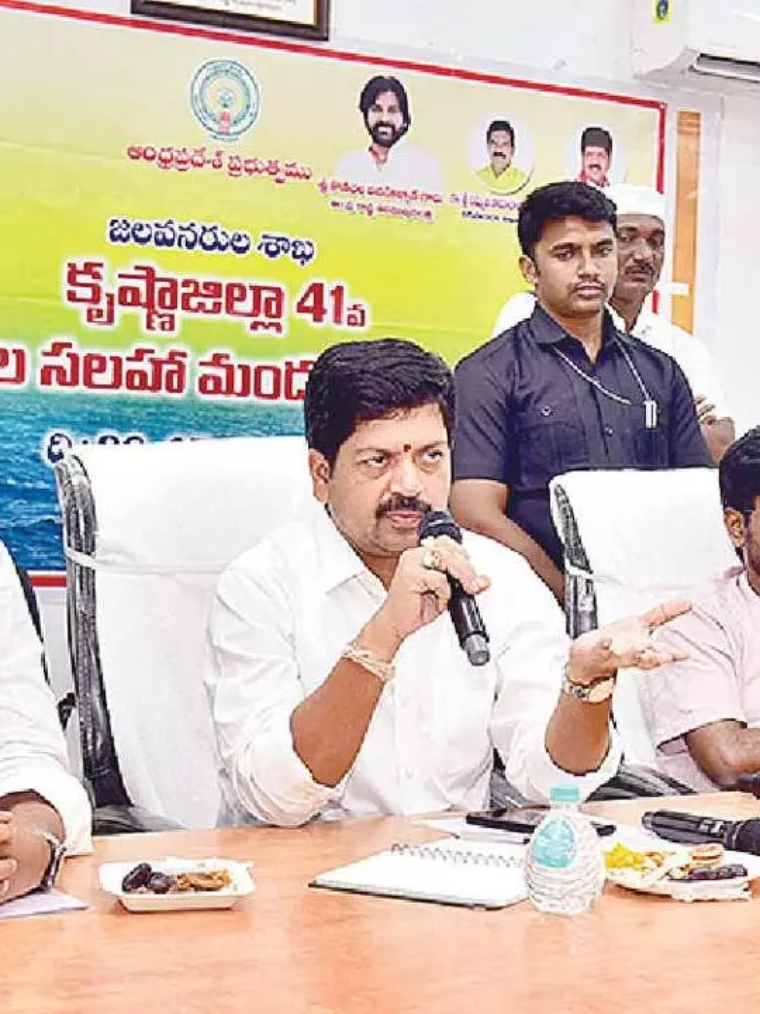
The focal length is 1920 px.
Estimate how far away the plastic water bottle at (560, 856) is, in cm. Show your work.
Edges: (556, 784), (573, 916)
Real size ≈ 12.4 cm
Size in the image = √((573 − 556)² + (916 − 784)²) = 133 px
Depth = focal length × real size ÷ size in the image = 1920 × 12.4 ÷ 133 = 179.0 cm
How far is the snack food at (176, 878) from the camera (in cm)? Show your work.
Edges: (123, 877), (232, 881)
Real size ≈ 10.1 cm
Size in the image = √((232 − 123)² + (881 − 877)²) = 109 px
Depth = focal length × real size ÷ size in the image = 1920 × 10.1 ÷ 109 = 177.9 cm
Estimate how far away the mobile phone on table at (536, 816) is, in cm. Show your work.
Edges: (466, 821), (614, 824)
Real size ≈ 16.8 cm
Size in the image = √((614 − 466)² + (824 − 821)²) = 148 px
Depth = focal length × real size ÷ size in the image = 1920 × 16.8 ÷ 148 = 217.9 cm
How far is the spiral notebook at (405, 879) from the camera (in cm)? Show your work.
Edges: (314, 877), (527, 897)
Real size ≈ 21.1 cm
Size in the image = √((527 − 314)² + (897 − 877)²) = 214 px
Depth = focal length × real size ÷ size in the image = 1920 × 21.1 ÷ 214 = 189.3 cm
